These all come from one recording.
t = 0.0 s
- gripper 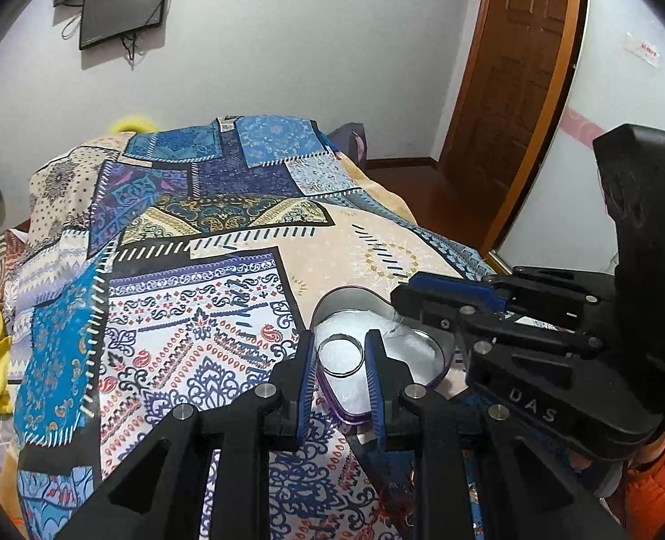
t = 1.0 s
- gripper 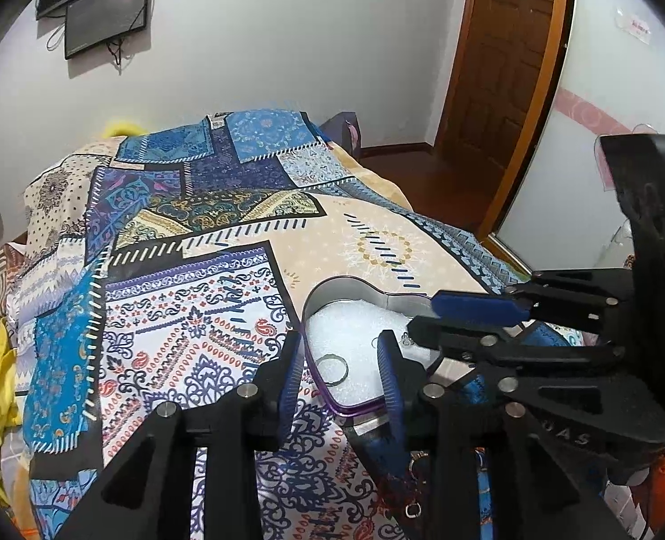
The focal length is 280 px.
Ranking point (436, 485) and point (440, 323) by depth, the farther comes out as point (440, 323).
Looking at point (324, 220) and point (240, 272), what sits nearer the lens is point (240, 272).
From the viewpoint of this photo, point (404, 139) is 1874mm away.
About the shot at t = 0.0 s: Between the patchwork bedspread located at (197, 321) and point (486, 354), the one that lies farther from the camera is the patchwork bedspread located at (197, 321).
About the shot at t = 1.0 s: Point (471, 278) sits 243mm from the camera.
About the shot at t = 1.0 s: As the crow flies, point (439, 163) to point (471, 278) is 2011mm.
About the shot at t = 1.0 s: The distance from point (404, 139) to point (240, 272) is 2014mm.
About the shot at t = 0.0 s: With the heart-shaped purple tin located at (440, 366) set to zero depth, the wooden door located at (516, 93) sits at 1007mm.
